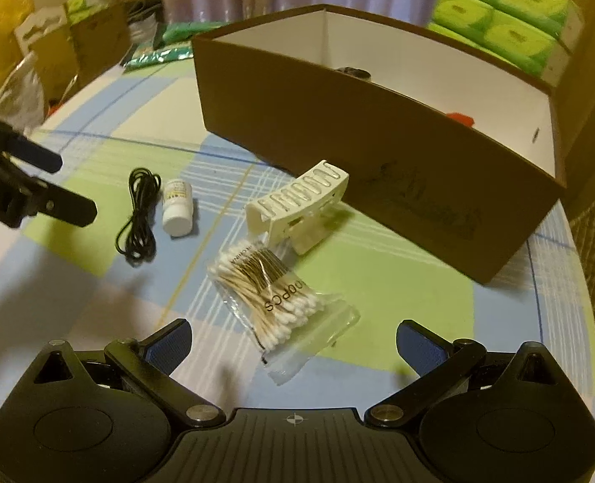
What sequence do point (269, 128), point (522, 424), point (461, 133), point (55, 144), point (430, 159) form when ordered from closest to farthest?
1. point (522, 424)
2. point (461, 133)
3. point (430, 159)
4. point (269, 128)
5. point (55, 144)

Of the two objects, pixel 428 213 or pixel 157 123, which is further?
pixel 157 123

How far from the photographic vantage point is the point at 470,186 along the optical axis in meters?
0.180

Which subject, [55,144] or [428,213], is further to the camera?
[55,144]

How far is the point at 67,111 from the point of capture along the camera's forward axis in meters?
0.392

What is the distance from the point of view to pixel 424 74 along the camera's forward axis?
1.161 ft

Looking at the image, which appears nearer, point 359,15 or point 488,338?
point 488,338

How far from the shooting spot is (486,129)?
1.137 ft

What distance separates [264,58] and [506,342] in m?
0.290

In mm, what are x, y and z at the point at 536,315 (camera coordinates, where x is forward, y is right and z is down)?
(208, 207, 63)

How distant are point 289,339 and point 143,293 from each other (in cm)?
11.3

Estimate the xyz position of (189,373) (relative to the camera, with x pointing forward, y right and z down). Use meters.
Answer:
(0.180, -0.069, 0.084)

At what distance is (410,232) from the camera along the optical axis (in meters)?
0.245

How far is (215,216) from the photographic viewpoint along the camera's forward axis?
26.3 cm

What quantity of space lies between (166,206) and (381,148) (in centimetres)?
17.1

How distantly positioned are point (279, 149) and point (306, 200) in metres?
0.088

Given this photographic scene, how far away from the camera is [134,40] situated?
109.8 cm

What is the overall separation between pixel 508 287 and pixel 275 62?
26.5 cm

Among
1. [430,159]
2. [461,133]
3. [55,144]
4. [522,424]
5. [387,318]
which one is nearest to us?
[522,424]

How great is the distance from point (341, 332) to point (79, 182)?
1.040ft

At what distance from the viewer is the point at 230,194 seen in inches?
11.03

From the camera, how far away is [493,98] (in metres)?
0.310

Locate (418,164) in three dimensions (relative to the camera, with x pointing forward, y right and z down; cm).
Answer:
(19.8, 8.2, -5.2)
